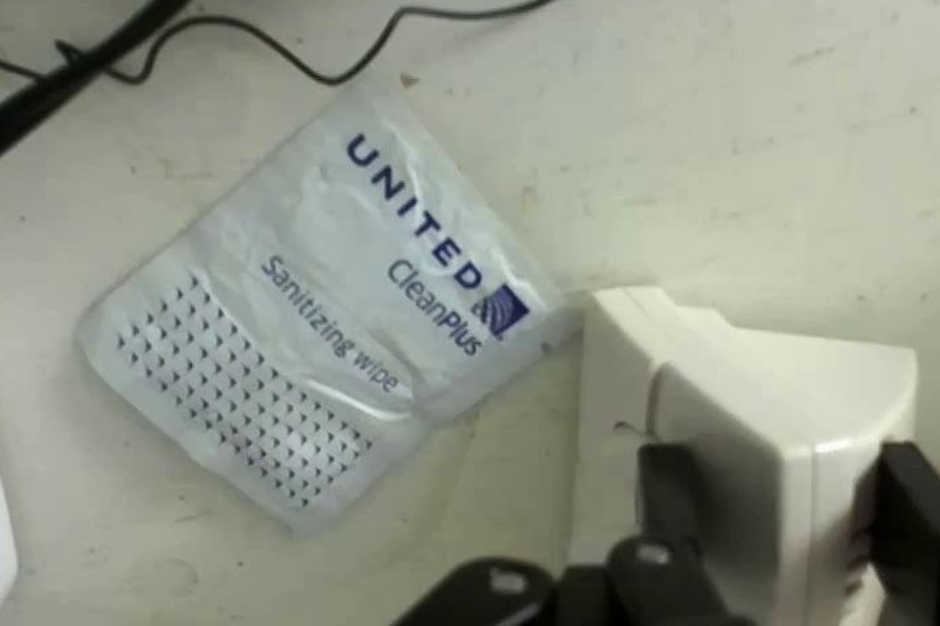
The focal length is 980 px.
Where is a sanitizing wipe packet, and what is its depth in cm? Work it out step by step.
Position in the image: (343, 304)
Edges: (180, 442), (478, 195)
Span in pixels = √((478 − 180)² + (442 − 195)²) = 387 px
Actual span ≈ 7.8 cm
Distance = focal length × actual span ÷ span in pixels = 980 × 7.8 ÷ 387 = 19.8 cm
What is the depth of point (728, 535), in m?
0.170
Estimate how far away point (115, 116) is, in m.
0.174
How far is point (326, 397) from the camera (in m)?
0.196
